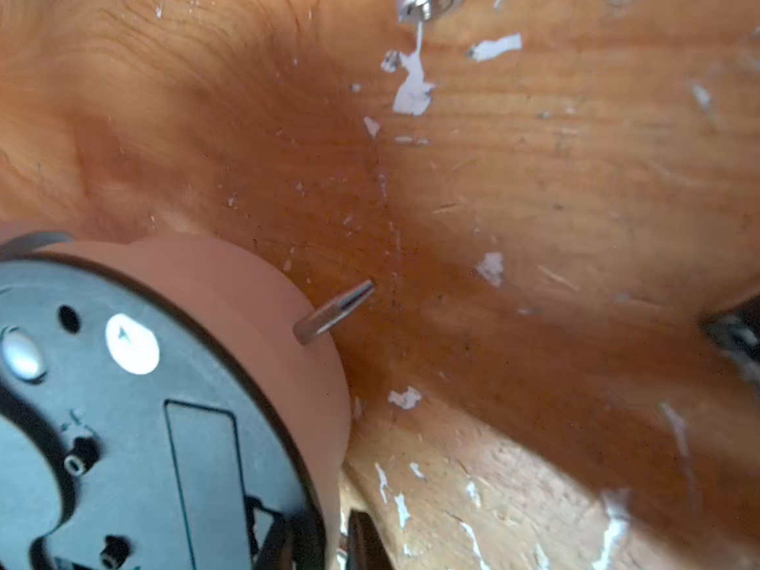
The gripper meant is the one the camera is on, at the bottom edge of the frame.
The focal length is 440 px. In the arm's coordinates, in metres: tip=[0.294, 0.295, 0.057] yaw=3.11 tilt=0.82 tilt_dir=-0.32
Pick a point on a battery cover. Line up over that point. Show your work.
Battery cover: at (205, 497)
Where the gripper would land: (325, 539)
Gap right in the image ≈ -0.024 m
Gap up in the image ≈ 0.004 m
Image right, in the arm's axes = (cos(yaw), sin(yaw)) = (cos(3.11), sin(3.11)) = (-1.000, 0.032)
Image up, in the arm's axes = (-sin(yaw), cos(yaw)) = (-0.032, -1.000)
Move = gap right × image right + gap up × image up = -0.024 × (-1.000, 0.032) + 0.004 × (-0.032, -1.000) = (0.024, -0.005) m
Target = tip + move = (0.294, 0.295) + (0.024, -0.005) = (0.318, 0.290) m
Distance to move = √(0.024² + (-0.005)²) = 0.025 m
Already lined up (within 0.02 m)? 0.025 ≥ 0.02, so no
